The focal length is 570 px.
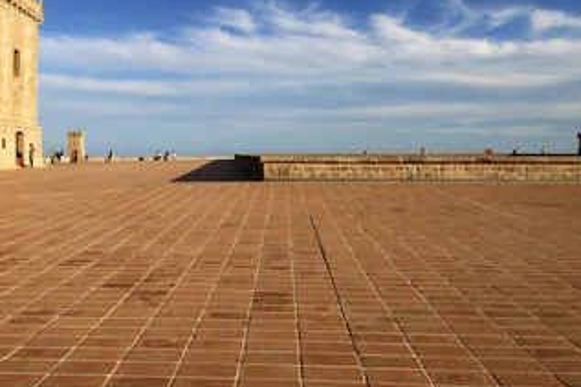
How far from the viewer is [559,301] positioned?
14.9ft

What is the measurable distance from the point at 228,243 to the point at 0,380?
3832 mm

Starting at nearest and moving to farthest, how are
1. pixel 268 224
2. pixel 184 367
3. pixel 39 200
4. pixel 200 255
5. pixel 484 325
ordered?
pixel 184 367 < pixel 484 325 < pixel 200 255 < pixel 268 224 < pixel 39 200

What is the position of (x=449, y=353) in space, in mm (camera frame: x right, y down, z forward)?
(885, 885, 3427)

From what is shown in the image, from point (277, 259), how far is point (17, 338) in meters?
2.78

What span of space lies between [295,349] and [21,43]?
1185 inches

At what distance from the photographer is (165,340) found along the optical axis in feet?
11.4

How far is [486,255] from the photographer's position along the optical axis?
242 inches

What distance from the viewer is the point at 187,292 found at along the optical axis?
177 inches

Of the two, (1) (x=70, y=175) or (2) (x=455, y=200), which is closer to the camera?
(2) (x=455, y=200)

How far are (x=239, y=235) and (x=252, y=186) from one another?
7.61 metres

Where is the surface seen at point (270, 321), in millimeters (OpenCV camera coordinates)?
(-145, 833, 3864)

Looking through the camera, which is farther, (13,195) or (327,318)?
(13,195)

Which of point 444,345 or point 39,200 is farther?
point 39,200

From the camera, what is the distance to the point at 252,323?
3.81 meters

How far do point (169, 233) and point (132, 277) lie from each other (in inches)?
89.8

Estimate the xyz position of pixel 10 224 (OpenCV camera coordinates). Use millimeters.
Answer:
(-3936, 442, 7759)

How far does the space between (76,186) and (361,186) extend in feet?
24.6

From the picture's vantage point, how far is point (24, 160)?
94.2ft

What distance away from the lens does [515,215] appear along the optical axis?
9.31 m

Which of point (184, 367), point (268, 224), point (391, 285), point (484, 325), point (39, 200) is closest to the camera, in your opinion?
point (184, 367)

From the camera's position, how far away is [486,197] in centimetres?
1201

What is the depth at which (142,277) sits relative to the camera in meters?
4.93
